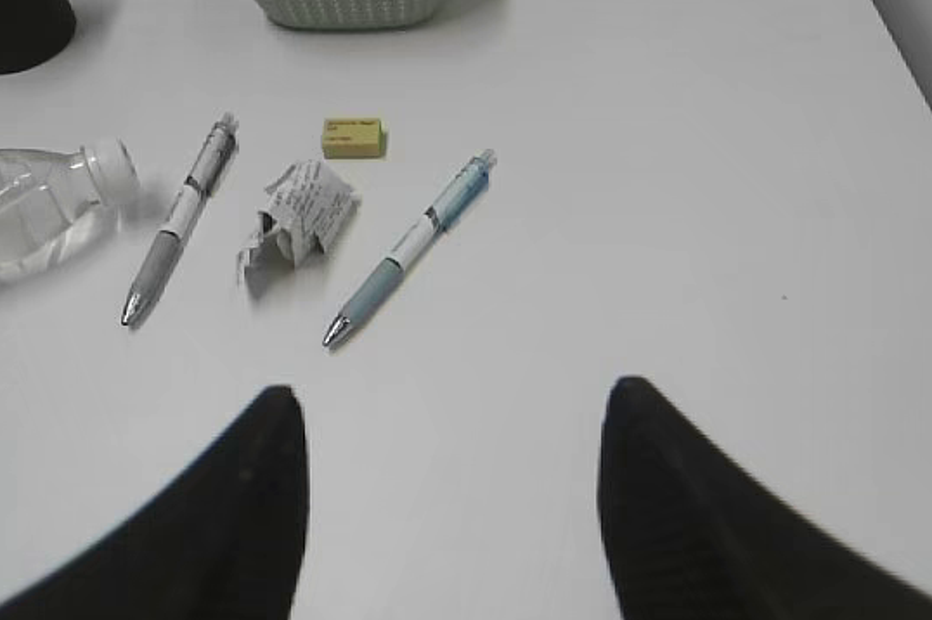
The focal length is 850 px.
The sideways correction needed to align the end effector with the blue-clip pen @ 470,180 is 0.014 meters right.
The sideways correction needed to align the end effector with the grey pen @ 220,146 is 0.123 meters left.
Compared with the jaws, the eraser @ 347,137 is off to the left.
The blue-clip pen @ 470,180 lies ahead of the gripper tips, along the gripper axis, by 0.325 meters.
The axial distance from the jaws to the eraser @ 347,137 is 0.358 meters.
Along the gripper's pointing direction, the grey pen @ 220,146 lies ahead of the fingertips by 0.362 meters.
